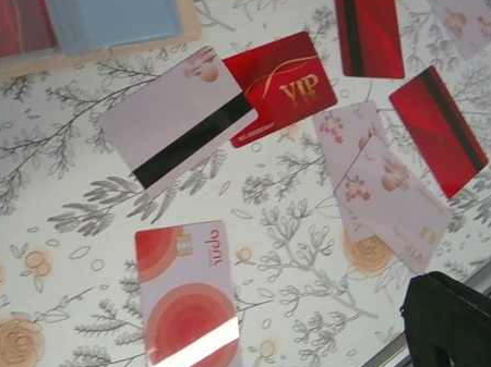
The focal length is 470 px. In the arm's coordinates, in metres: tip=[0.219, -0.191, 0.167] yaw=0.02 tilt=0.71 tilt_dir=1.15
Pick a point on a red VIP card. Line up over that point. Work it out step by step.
Red VIP card: pixel (279, 73)
Spot straight below the gripper: (81, 253)
Offset right in the picture ≈ 0.123 m
Offset up in the picture ≈ 0.109 m
Picture right, in the arm's axes = (cos(yaw), sin(yaw)) = (cos(0.02), sin(0.02)) = (1.000, 0.020)
Picture up, in the arm's axes = (-sin(yaw), cos(yaw)) = (-0.020, 1.000)
Move = offset right × picture right + offset up × picture up = 0.123 × (1.000, 0.020) + 0.109 × (-0.020, 1.000) = (0.121, 0.111) m
Goal = tip + move = (0.219, -0.191) + (0.121, 0.111) = (0.340, -0.080) m
Length of the move = √(0.121² + 0.111²) = 0.164 m
Already lined up (within 0.02 m)? 0.164 ≥ 0.02, so no
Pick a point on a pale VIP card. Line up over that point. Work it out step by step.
Pale VIP card: pixel (463, 13)
Spot straight below the gripper: (81, 253)
Offset right in the picture ≈ 0.292 m
Offset up in the picture ≈ 0.173 m
Picture right, in the arm's axes = (cos(yaw), sin(yaw)) = (cos(0.02), sin(0.02)) = (1.000, 0.020)
Picture up, in the arm's axes = (-sin(yaw), cos(yaw)) = (-0.020, 1.000)
Move = offset right × picture right + offset up × picture up = 0.292 × (1.000, 0.020) + 0.173 × (-0.020, 1.000) = (0.289, 0.179) m
Goal = tip + move = (0.219, -0.191) + (0.289, 0.179) = (0.508, -0.012) m
Length of the move = √(0.289² + 0.179²) = 0.340 m
Already lined up (within 0.02 m)? 0.340 ≥ 0.02, so no
